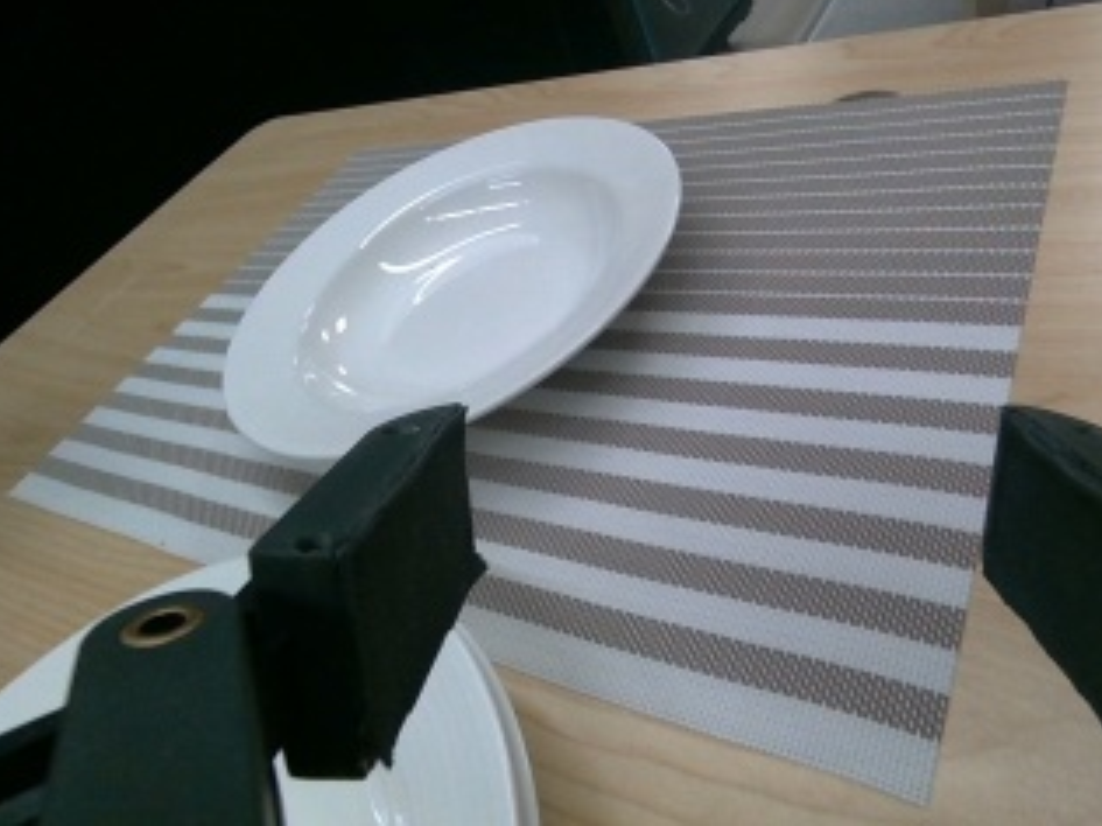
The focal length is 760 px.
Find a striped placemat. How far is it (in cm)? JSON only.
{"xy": [732, 477], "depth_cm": 24.4}
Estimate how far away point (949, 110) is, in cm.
33.8
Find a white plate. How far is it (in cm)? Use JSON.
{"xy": [474, 267], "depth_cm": 36.9}
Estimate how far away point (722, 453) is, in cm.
25.2
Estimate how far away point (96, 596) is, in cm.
31.2
